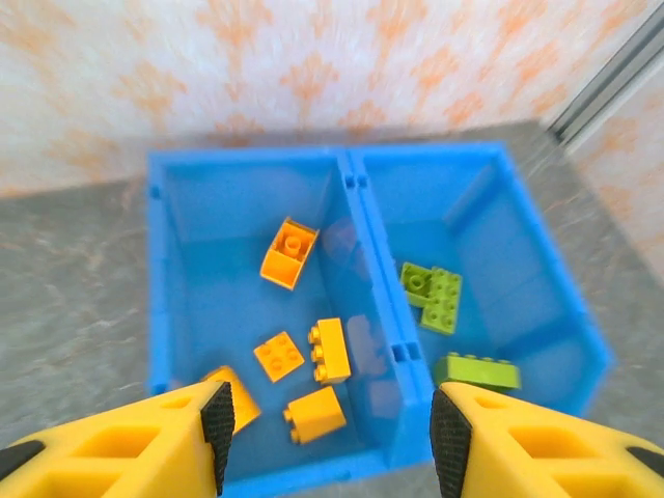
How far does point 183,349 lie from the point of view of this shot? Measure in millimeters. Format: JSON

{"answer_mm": 294}

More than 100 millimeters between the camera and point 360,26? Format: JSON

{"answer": true}

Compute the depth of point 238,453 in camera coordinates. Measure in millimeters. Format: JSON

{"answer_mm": 309}

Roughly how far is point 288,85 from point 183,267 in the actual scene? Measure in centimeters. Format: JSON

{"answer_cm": 19.6}

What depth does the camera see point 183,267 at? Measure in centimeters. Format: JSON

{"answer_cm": 35.8}

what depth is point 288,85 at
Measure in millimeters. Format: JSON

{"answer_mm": 388}

